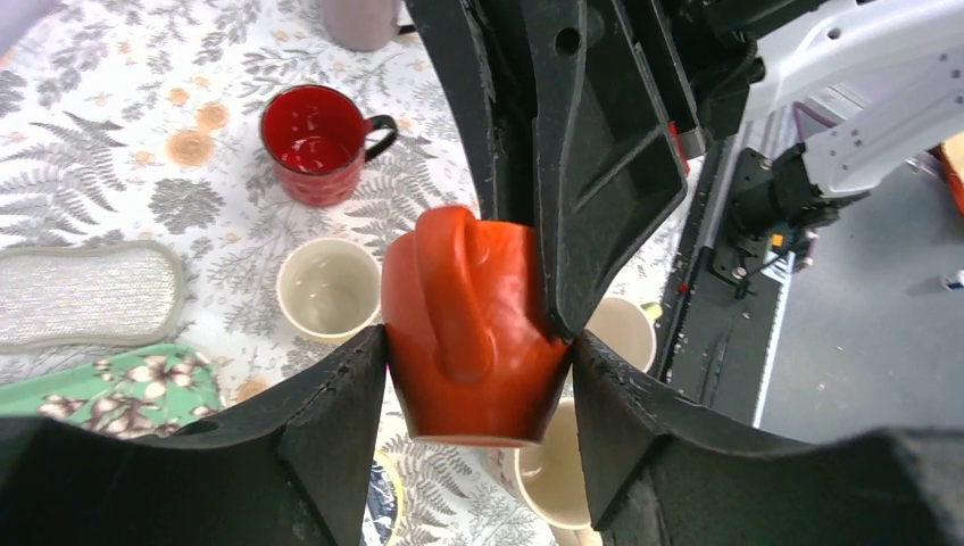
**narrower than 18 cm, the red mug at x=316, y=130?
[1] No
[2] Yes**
[2]

